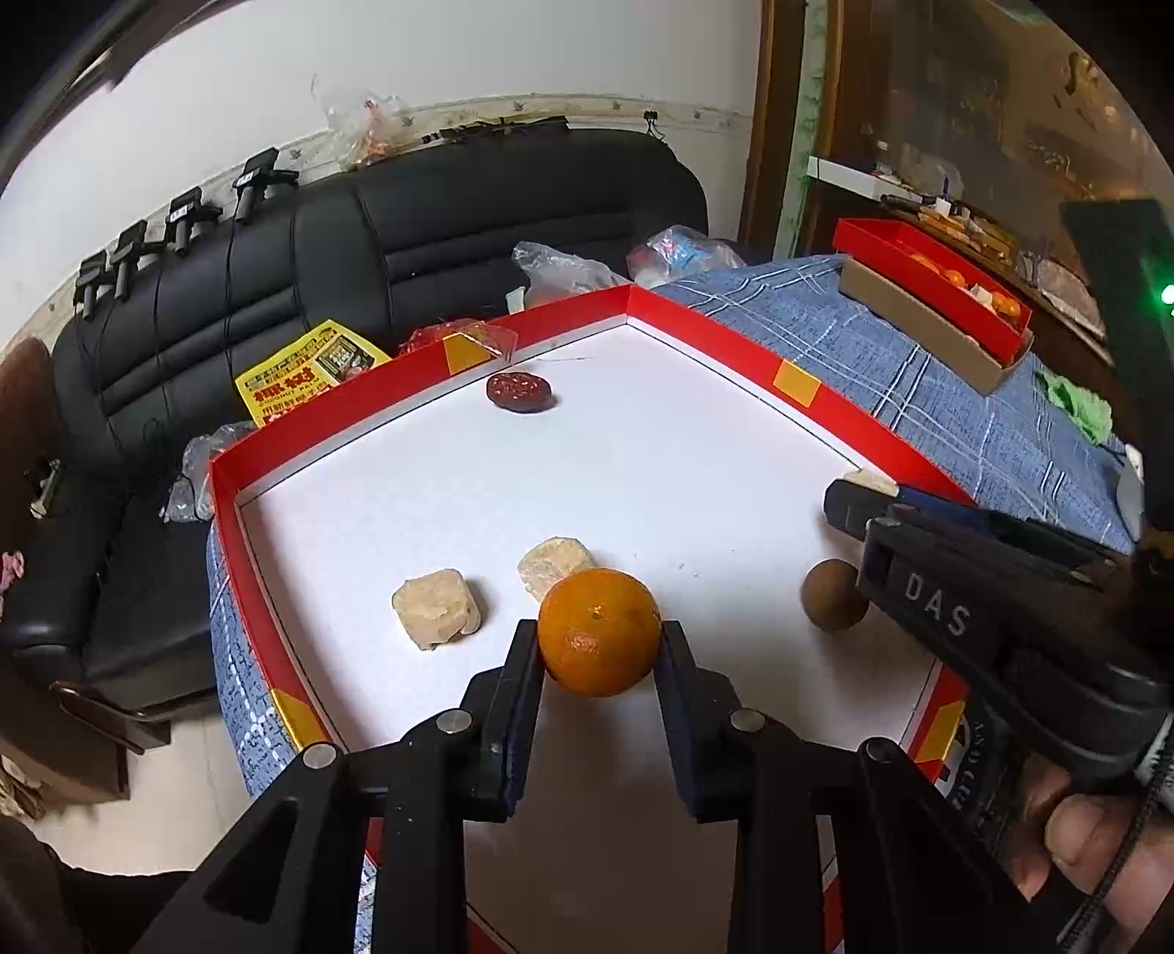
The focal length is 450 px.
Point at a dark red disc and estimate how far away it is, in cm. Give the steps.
Position in the image: (518, 391)
Opposite edges: (486, 392), (552, 392)
Size in the image = 552 - 486 = 66 px
Real size ~ 3.1 cm
Depth = focal length * real size / size in the image = 450 * 3.1 / 66 = 21.1 cm
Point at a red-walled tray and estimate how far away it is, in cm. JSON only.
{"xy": [697, 431], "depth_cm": 21.3}
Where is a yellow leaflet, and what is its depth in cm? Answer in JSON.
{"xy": [312, 371], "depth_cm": 64.2}
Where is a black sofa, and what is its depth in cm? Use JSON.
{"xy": [382, 243], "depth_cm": 76.6}
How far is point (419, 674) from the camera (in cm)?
12.8
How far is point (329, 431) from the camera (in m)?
0.178
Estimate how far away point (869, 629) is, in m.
0.149
